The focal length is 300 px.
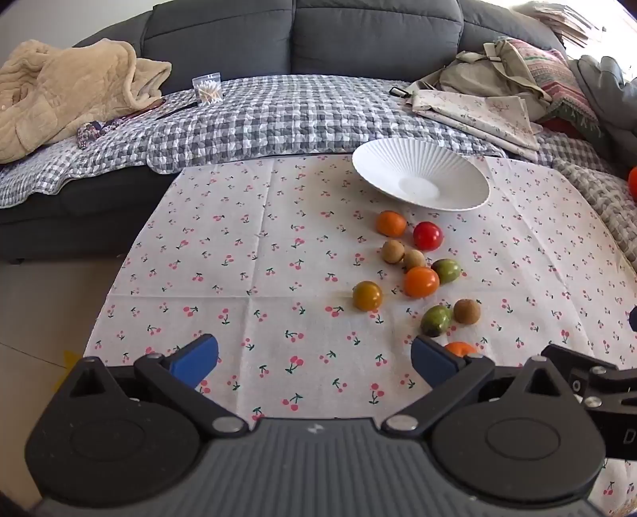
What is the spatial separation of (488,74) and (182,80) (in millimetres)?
1021

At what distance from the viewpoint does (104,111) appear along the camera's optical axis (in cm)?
70.2

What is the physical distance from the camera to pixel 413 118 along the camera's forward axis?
0.531m

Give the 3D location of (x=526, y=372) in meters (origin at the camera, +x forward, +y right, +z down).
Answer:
(0.071, 0.066, 0.033)

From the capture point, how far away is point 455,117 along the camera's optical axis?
1.681 feet

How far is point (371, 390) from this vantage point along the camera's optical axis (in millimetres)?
239

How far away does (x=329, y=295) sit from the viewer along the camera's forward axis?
0.312 m

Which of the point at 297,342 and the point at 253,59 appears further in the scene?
the point at 253,59

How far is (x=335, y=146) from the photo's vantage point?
1.677 feet

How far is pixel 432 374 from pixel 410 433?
5.7 cm

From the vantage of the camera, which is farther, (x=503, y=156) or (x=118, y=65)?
(x=118, y=65)

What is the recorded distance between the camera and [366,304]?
287 millimetres

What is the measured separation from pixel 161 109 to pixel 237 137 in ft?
1.497

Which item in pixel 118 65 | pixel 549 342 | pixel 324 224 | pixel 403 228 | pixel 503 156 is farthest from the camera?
pixel 118 65

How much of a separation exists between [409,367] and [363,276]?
4.58 inches

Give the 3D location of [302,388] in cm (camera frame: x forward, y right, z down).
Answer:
(24.4, -1.1, 10.6)

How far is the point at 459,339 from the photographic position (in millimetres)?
263

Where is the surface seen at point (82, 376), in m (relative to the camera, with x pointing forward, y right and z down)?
(0.067, -0.073, 0.034)

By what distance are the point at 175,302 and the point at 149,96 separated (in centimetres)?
91.0

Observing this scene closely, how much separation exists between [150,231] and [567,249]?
0.645 m

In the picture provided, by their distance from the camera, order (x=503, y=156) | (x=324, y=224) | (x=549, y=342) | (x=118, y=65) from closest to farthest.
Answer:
(x=549, y=342)
(x=324, y=224)
(x=503, y=156)
(x=118, y=65)

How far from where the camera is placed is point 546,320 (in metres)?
0.263

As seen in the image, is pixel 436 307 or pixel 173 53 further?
pixel 173 53
